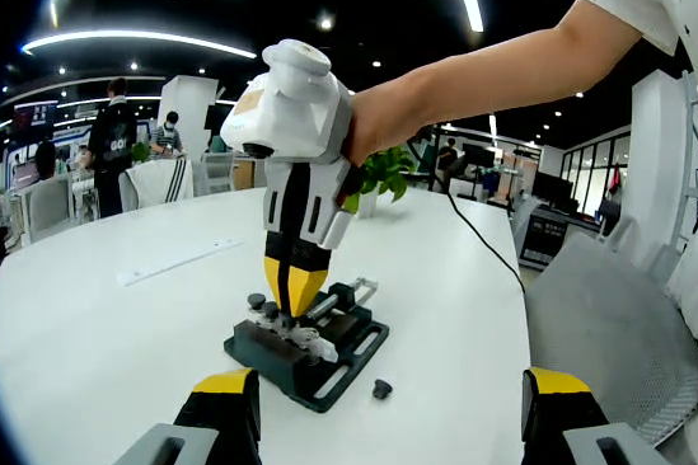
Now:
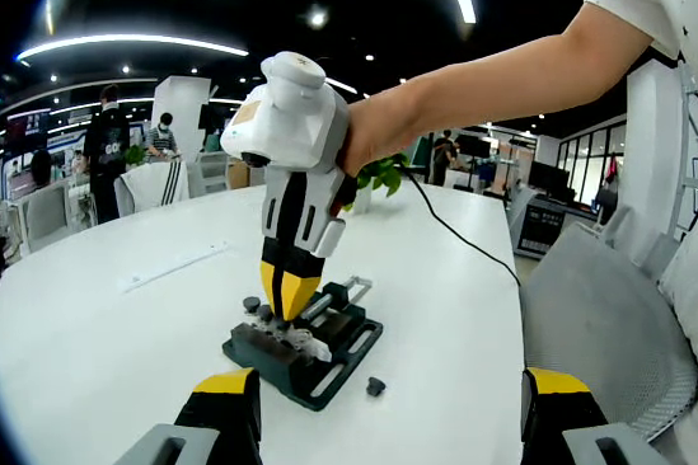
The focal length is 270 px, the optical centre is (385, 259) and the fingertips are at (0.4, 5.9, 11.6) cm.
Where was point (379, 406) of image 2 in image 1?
[384, 408]
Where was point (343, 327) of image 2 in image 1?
[349, 328]
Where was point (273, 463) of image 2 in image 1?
[273, 463]
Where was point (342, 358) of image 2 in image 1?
[347, 360]
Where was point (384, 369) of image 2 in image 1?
[390, 371]
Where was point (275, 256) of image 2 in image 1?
[279, 250]
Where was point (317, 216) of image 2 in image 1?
[323, 207]
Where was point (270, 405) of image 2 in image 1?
[270, 406]
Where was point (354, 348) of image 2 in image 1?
[359, 350]
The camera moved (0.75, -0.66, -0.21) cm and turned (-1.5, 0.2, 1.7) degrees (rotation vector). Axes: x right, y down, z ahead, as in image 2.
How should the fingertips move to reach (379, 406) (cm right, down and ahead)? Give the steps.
Match in image 1: (384, 408)
Lens distortion: too large to triangulate
Depth ≈ 22.6 cm
Right of the camera ≈ -0.6 cm
Down from the camera ≈ 13.8 cm
Offset = (right, down, depth) − fingertips = (-0.6, 13.8, 22.6) − (0.4, 5.9, 11.6) = (-1.0, 7.9, 11.0) cm
Between the fingers? no
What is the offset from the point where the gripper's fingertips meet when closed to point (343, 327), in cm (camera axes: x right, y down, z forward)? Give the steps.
Match in image 1: (349, 328)
Lens distortion: small
With the camera's turn undone = (349, 328) rotated by (1.5, -0.2, -1.7) degrees = (350, 322)
Disparity in x = 350 − 343 = 7 px, too small to triangulate
Depth ≈ 29.3 cm
Right of the camera ≈ -4.7 cm
Down from the camera ≈ 7.6 cm
Offset = (right, down, depth) − fingertips = (-4.7, 7.6, 29.3) − (0.4, 5.9, 11.6) = (-5.1, 1.7, 17.7) cm
Between the fingers? no
